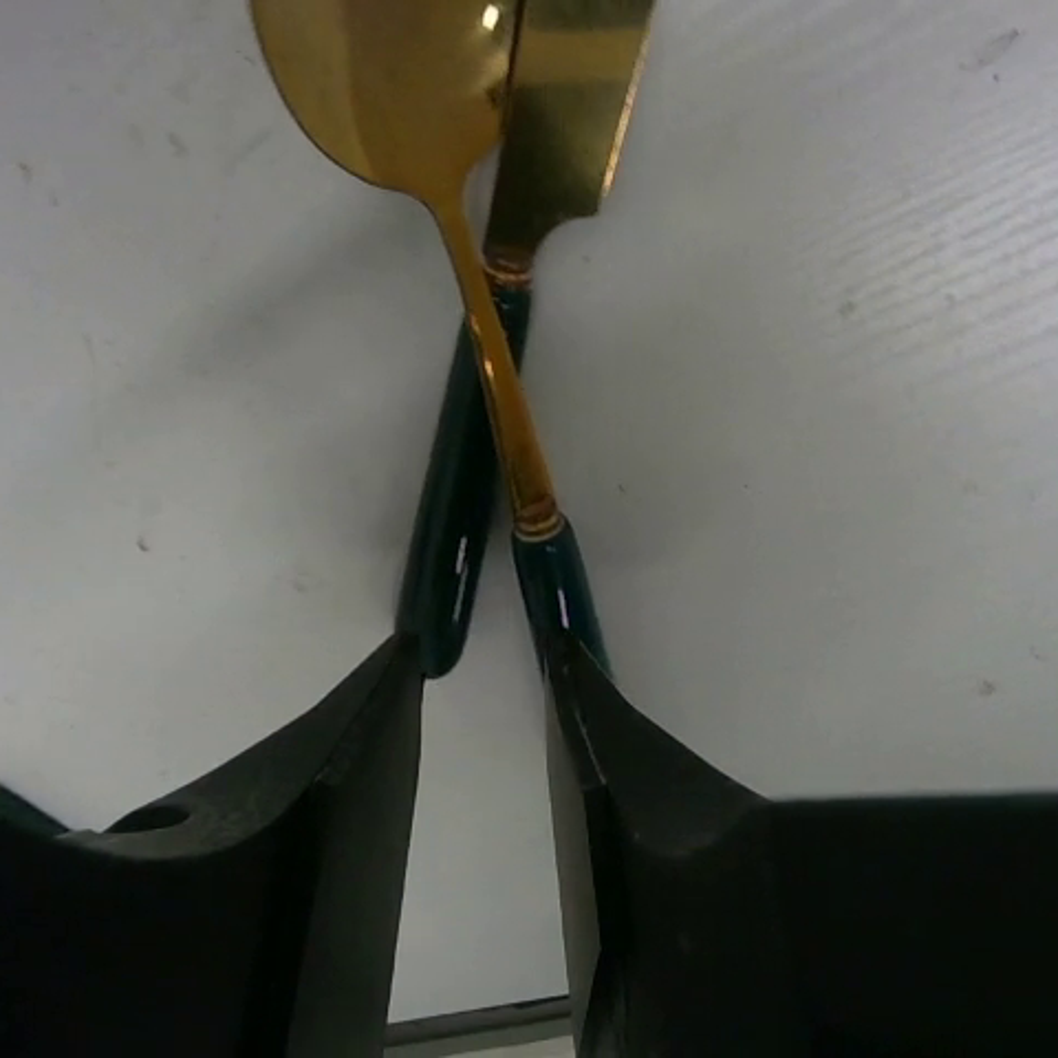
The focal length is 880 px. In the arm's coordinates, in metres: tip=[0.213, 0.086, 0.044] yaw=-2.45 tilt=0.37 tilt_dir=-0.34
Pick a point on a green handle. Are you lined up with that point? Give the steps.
Green handle: at (556, 589)
Going straight down, the gripper lands at: (507, 578)
Offset right in the picture ≈ 0.011 m
Offset up in the picture ≈ 0.004 m
Picture right, in the arm's axes = (cos(yaw), sin(yaw)) = (cos(-2.45), sin(-2.45)) = (-0.770, -0.638)
Picture up, in the arm's axes = (-sin(yaw), cos(yaw)) = (0.638, -0.770)
Move = offset right * picture right + offset up * picture up = 0.011 * (-0.770, -0.638) + 0.004 * (0.638, -0.770) = (-0.006, -0.010) m
Target = tip + move = (0.213, 0.086) + (-0.006, -0.010) = (0.207, 0.076) m
Length of the move = sqrt((-0.006)^2 + (-0.010)^2) = 0.012 m
Lined up (within 0.02 m)? 0.012 < 0.02, so yes
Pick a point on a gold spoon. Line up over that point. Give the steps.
Gold spoon: at (393, 82)
Going straight down, the gripper lands at: (507, 578)
Offset right in the picture ≈ -0.012 m
Offset up in the picture ≈ 0.085 m
Picture right, in the arm's axes = (cos(yaw), sin(yaw)) = (cos(-2.45), sin(-2.45)) = (-0.770, -0.638)
Picture up, in the arm's axes = (-sin(yaw), cos(yaw)) = (0.638, -0.770)
Move = offset right * picture right + offset up * picture up = -0.012 * (-0.770, -0.638) + 0.085 * (0.638, -0.770) = (0.063, -0.058) m
Target = tip + move = (0.213, 0.086) + (0.063, -0.058) = (0.276, 0.028) m
Length of the move = sqrt(0.063^2 + (-0.058)^2) = 0.086 m
Lined up already (within 0.02 m)? 0.086 >= 0.02, so no
